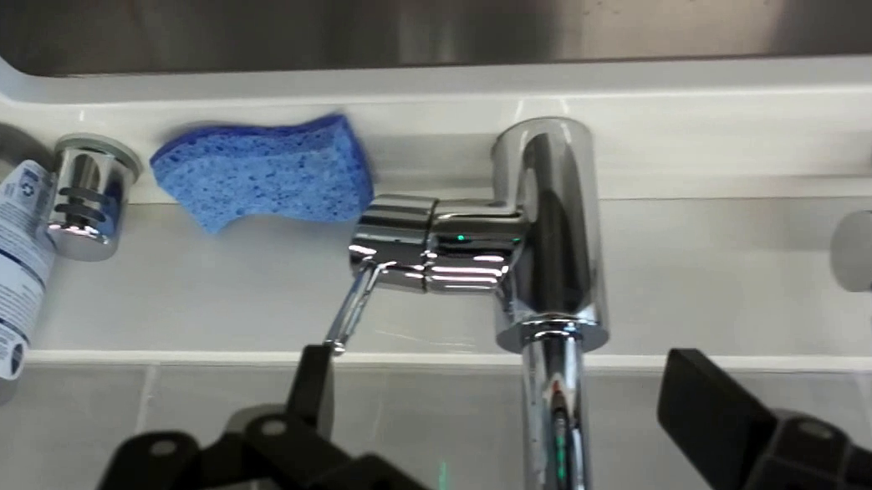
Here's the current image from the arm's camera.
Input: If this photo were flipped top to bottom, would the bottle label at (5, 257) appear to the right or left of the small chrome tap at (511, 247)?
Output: Left.
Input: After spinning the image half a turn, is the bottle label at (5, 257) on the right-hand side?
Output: Yes.
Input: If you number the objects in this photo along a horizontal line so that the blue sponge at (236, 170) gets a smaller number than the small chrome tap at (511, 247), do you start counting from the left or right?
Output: Left.
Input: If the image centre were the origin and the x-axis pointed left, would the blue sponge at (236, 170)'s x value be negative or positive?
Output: Positive.
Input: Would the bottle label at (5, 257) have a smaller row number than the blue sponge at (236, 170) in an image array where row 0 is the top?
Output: No.
